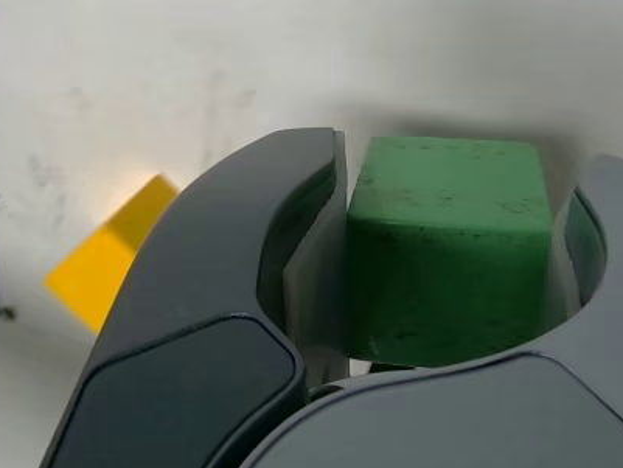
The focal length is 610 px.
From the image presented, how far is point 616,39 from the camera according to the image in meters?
0.17

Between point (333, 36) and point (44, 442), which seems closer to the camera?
point (333, 36)

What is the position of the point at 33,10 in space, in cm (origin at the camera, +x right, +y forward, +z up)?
(-9.7, 20.9, 7.8)

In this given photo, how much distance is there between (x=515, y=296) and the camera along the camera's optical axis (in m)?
0.11

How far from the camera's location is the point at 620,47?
0.17m

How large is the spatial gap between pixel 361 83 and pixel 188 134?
0.07 m

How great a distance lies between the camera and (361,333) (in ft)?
0.40

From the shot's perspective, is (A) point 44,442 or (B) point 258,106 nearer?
(B) point 258,106

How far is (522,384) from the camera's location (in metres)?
0.06

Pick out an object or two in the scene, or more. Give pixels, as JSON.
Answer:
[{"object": "yellow cube", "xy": [115, 272]}]

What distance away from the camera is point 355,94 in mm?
198

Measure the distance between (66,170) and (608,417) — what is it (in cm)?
22.7

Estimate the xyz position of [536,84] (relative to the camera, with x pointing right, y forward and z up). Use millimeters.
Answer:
(69, 182, 46)

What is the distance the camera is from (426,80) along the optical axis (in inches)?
7.47

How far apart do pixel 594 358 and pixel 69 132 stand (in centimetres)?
21.5

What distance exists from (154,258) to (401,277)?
0.05 m

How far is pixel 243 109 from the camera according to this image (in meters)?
0.21

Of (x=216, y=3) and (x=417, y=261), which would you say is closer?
(x=417, y=261)
